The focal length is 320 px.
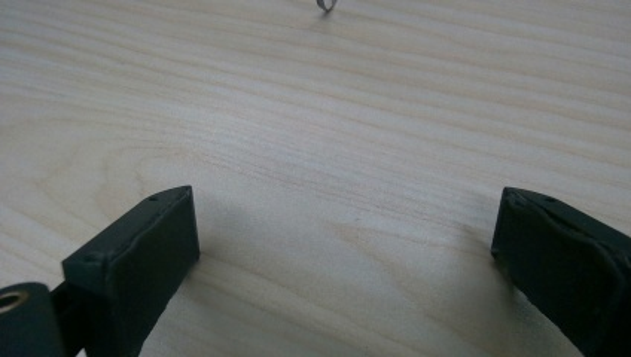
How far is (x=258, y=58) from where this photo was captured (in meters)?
0.137

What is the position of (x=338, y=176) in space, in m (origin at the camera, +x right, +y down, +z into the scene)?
(0.008, -0.001, 0.111)

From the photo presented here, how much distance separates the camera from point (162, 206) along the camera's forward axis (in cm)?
7.2

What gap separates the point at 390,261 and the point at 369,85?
0.070 meters

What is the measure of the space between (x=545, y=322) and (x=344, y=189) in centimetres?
6.8

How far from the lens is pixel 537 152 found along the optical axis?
114mm

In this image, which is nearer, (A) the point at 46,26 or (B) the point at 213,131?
(B) the point at 213,131

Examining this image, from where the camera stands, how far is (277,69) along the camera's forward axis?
134mm

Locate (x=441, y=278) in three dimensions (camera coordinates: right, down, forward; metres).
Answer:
(0.037, 0.030, 0.094)

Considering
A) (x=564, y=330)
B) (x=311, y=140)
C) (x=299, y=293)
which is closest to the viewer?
(x=564, y=330)

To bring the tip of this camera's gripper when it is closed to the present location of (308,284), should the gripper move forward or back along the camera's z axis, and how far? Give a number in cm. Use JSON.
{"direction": "back", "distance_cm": 1.8}

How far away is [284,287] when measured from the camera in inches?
3.68

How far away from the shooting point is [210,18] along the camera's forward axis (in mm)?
149

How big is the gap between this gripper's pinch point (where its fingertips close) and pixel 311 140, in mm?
23

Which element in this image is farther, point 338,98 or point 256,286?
point 338,98

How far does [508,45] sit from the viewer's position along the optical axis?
14.0 cm

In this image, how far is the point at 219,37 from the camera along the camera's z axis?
0.143 metres

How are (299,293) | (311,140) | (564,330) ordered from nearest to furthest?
(564,330), (299,293), (311,140)

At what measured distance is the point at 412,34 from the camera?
14.3 centimetres

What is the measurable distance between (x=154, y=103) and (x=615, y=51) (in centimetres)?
19.3

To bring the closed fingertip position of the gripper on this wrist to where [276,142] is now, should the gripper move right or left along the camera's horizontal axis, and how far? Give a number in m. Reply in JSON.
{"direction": "left", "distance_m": 0.023}

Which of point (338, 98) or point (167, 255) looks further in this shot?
point (338, 98)

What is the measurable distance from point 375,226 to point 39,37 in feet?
0.550

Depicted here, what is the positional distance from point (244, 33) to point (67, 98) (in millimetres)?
77

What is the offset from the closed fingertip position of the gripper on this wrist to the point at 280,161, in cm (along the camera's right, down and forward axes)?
(-2.1, -1.2, 0.1)

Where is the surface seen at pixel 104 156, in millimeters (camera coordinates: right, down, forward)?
(-75, -8, 115)

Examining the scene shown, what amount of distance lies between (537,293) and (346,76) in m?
0.098
